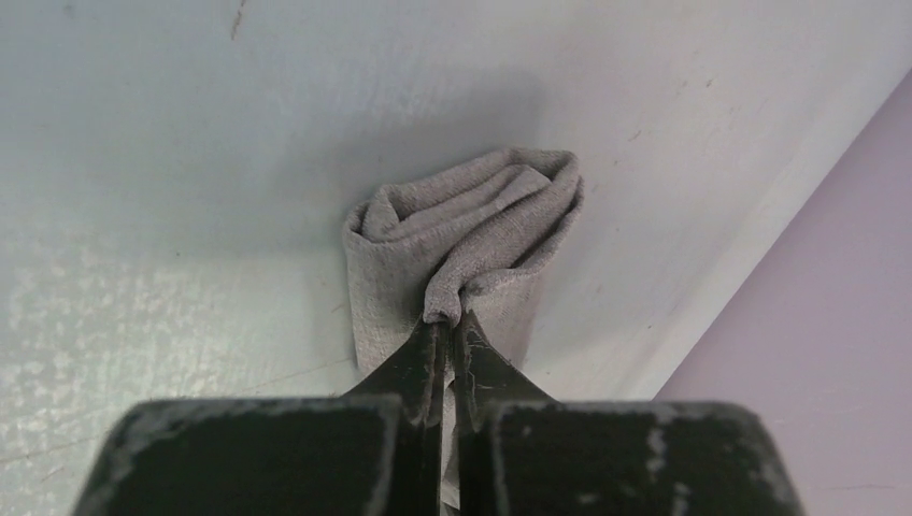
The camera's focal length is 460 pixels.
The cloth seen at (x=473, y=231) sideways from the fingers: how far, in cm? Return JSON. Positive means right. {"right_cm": 0.7}
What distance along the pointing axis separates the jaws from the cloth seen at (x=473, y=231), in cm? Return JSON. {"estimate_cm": 2.1}
